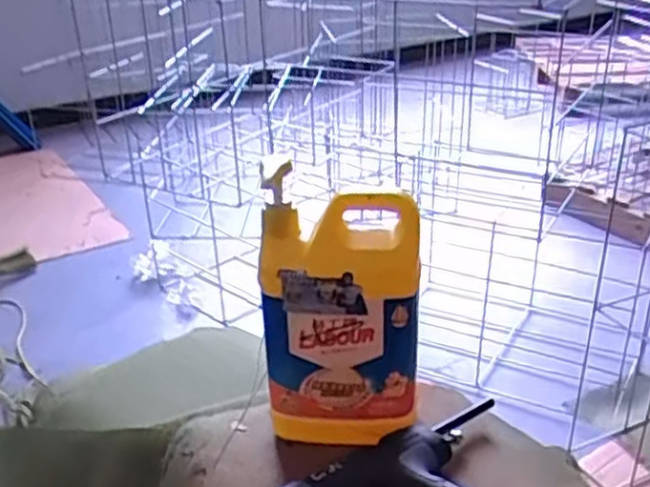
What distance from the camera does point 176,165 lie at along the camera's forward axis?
2446 millimetres

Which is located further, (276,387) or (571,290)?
(571,290)

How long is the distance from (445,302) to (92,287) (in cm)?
95.9

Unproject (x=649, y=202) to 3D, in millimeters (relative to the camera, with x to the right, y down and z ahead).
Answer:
(921, -115, 2099)

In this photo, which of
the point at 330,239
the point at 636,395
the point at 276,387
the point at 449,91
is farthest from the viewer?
the point at 449,91

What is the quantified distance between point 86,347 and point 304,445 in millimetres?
1344

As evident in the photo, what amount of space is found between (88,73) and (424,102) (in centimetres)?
126.9

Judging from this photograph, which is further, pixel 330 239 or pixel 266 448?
pixel 266 448

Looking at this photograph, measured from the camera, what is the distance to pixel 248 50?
6.999ft

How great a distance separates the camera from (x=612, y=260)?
5.396 feet

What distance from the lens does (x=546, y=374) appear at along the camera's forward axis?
157.3 centimetres

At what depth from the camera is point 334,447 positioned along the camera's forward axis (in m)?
0.716

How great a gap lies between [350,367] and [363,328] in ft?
0.145

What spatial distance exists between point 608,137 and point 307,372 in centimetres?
221.7

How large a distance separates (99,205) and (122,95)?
1.753 feet

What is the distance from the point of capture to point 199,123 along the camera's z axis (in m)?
2.358

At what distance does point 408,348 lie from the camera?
0.664 meters

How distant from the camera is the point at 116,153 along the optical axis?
285.2 cm

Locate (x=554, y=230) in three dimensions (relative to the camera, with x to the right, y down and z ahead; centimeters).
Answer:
(44.1, -2.5, 142.1)

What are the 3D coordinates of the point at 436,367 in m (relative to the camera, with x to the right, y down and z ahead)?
(0.259, 0.288, 1.693)

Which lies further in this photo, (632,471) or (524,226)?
(524,226)

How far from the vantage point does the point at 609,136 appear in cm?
258.8

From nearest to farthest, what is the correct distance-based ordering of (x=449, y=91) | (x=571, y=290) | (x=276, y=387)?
(x=276, y=387) < (x=571, y=290) < (x=449, y=91)
